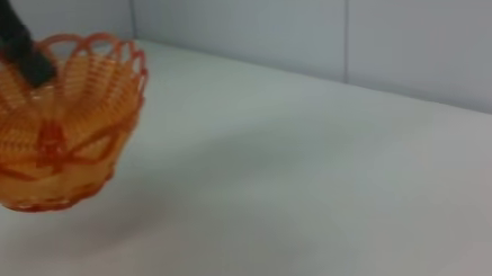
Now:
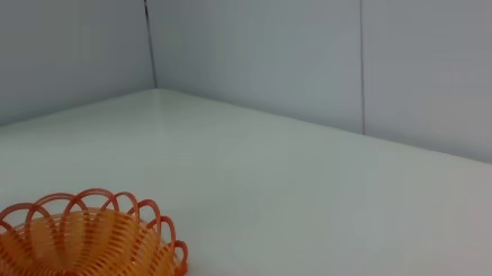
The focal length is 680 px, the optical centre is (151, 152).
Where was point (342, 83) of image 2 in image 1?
[325, 32]
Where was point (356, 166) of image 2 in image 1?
[337, 113]
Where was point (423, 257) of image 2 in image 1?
[404, 199]
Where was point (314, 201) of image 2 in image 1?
[296, 147]
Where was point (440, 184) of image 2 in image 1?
[421, 129]
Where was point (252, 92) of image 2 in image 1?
[233, 43]
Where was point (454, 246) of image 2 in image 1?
[435, 188]
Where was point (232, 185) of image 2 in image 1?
[213, 133]
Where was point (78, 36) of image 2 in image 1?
out of view
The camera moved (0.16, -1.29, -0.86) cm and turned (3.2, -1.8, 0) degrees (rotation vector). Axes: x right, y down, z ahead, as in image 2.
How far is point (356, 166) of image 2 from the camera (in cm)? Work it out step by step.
Match in image 1: (337, 113)
Lens distortion: small
With the camera's turn undone = (337, 113) rotated by (-3.2, 1.8, 0) degrees = (360, 151)
Parallax in y = 151 - 166 = -15 px
Pixels from centre = 151 - 152 = -1 px
Depth = (focal length * move down - pixels from centre * move ahead) / parallax = (680 * (-1.29) - (-1) * (-0.86)) / (-15) = (-877.2 - 0.86) / (-15) = -878.06 / (-15) = 58.5 cm
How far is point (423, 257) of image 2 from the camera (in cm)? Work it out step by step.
Match in image 1: (404, 199)
Lens distortion: small
With the camera's turn undone = (404, 199) rotated by (-3.2, 1.8, 0) degrees = (430, 238)
Parallax in y = 238 - 257 = -19 px
Pixels from centre = 238 - 152 = 86 px
Depth = (focal length * move down - pixels from centre * move ahead) / parallax = (680 * (-1.29) - 86 * (-0.86)) / (-19) = (-877.2 - (-73.96)) / (-19) = -803.24 / (-19) = 42.3 cm
